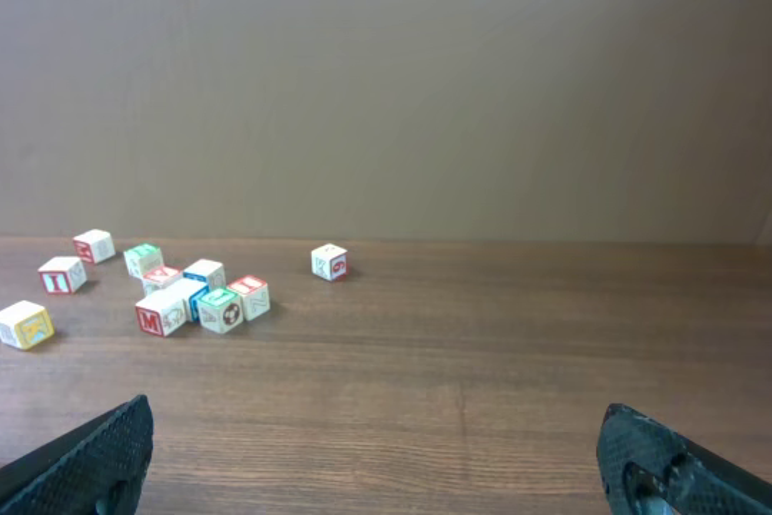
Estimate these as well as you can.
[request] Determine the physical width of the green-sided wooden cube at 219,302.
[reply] about 3.9cm
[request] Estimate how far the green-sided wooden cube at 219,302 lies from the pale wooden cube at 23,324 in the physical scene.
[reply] about 17.0cm
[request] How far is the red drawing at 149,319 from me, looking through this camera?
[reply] about 42.8cm
